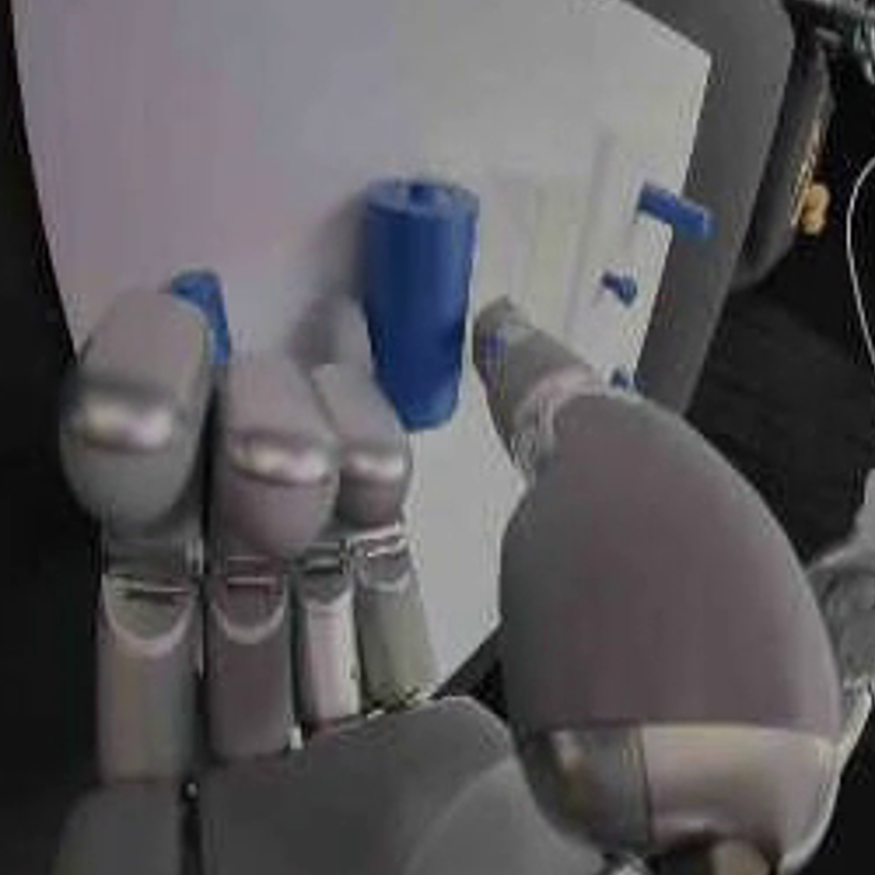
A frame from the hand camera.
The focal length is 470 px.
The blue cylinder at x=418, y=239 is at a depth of 4.6 in.
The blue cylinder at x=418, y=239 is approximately 1.1 in in width.
